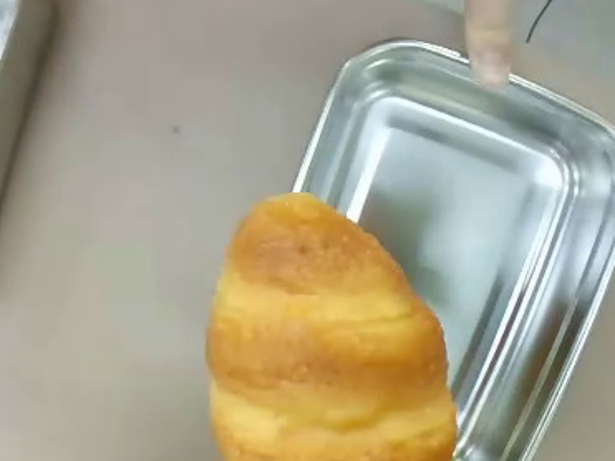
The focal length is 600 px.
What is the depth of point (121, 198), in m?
0.273
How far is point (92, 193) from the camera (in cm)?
27.3
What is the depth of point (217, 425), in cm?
10.8
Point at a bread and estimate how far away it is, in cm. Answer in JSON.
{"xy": [334, 417], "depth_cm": 10.0}
